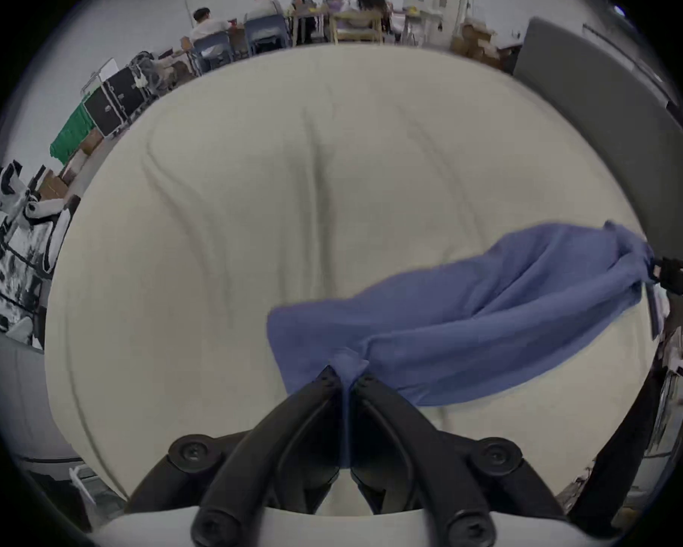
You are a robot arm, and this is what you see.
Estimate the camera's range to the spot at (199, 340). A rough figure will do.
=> 16 cm
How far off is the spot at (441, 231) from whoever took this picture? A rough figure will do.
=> 18 cm
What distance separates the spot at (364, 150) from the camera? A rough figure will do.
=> 23 cm
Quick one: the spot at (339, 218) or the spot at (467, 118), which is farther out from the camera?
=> The spot at (467, 118)
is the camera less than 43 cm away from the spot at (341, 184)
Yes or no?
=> Yes
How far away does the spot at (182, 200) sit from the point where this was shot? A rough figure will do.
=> 22 cm
